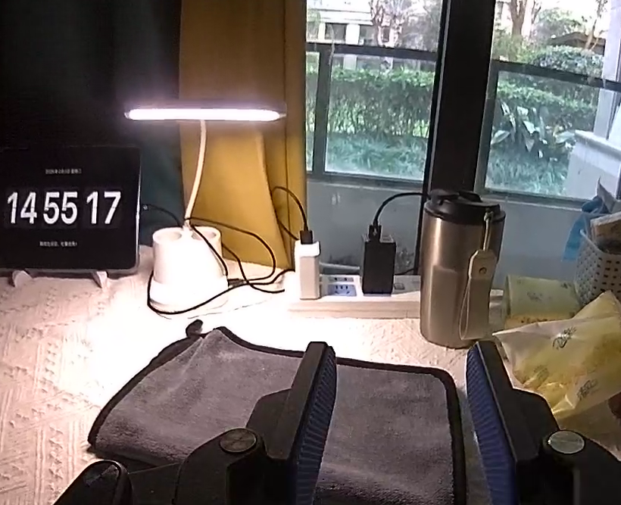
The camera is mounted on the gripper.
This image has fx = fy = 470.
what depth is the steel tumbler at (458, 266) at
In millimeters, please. about 460mm
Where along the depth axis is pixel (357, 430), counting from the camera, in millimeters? about 365mm
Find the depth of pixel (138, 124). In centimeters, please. about 62.0cm
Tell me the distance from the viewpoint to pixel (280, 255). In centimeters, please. about 62.9cm
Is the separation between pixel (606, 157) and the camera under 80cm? no
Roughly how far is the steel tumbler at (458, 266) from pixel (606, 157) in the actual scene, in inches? about 81.0in
